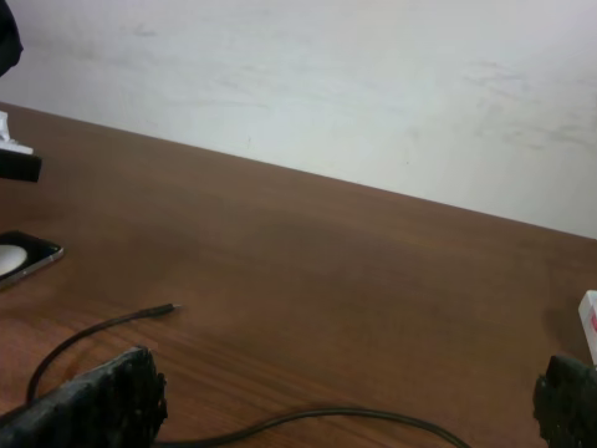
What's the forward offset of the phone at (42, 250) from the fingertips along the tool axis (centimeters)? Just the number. 27.0
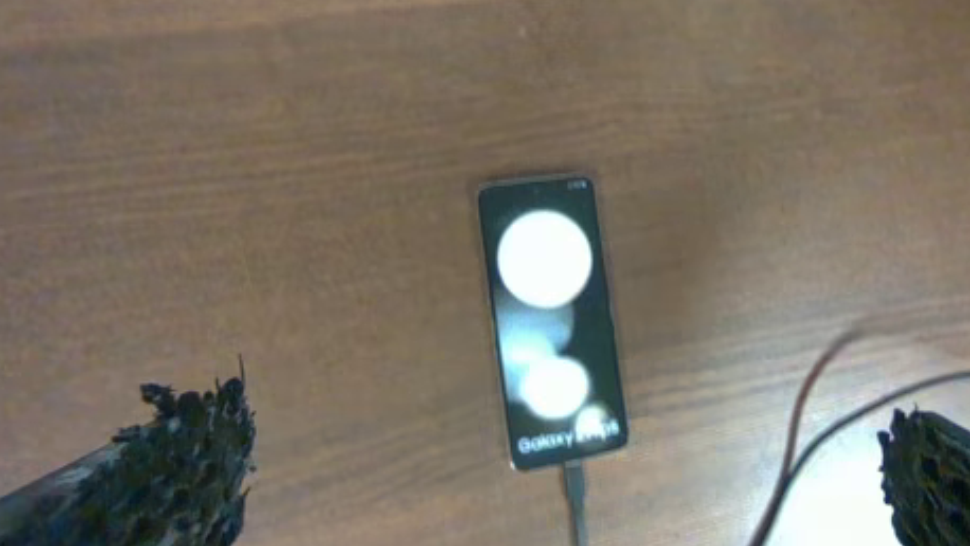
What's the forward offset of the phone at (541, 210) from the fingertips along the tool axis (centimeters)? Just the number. 29.3
